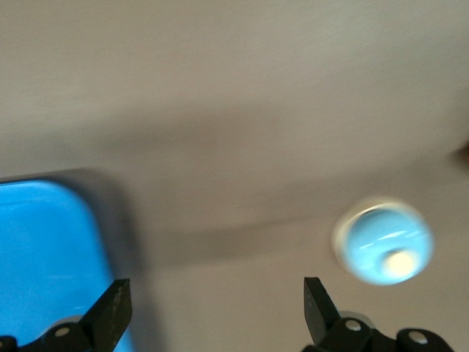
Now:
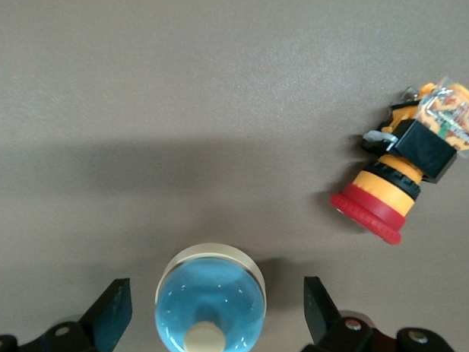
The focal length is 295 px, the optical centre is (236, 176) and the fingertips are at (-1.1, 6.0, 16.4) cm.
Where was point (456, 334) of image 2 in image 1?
out of view
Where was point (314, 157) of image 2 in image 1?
[453, 124]
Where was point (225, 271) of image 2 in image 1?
[400, 221]
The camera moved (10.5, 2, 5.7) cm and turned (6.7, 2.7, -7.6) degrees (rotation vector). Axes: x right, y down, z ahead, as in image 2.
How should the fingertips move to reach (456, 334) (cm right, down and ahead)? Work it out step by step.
Match in image 1: out of view, so can't triangulate
Depth ≈ 17.7 cm
Right of the camera ≈ 13.3 cm
Down from the camera ≈ 9.6 cm
Offset = (right, down, depth) - fingertips = (13.3, 9.6, 17.7) - (-1.1, 6.0, 16.4) = (14.4, 3.6, 1.3) cm
If I closed now, would that point be between the fingertips? no
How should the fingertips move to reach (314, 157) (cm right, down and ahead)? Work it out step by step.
Match in image 1: (453, 124)
Lens distortion: small
With the camera's turn undone = (453, 124) rotated by (-6.7, -2.7, 7.6) degrees = (433, 187)
Disparity in x = 433 - 314 = 119 px
Pixels from centre = 433 - 236 = 197 px
Depth = (focal length · move right - pixels from centre · move ahead) / disparity = (295 · 10.5 - 197 · 5.7) / 119 = (3097.5 - 1122.9) / 119 = 1974.6 / 119 = 16.6 cm
Right of the camera = (x - centre x) · depth / focal length = (314 - 236) · 16.6 / 295 = 4.4 cm
Down from the camera = (y - centre y) · depth / focal length = (157 - 176) · 16.6 / 295 = -1.1 cm
Offset = (right, down, depth) - fingertips = (4.4, -1.1, 16.6) - (-1.1, 6.0, 16.4) = (5.5, -7.1, 0.2) cm
If I closed now, would that point be between the fingertips? no
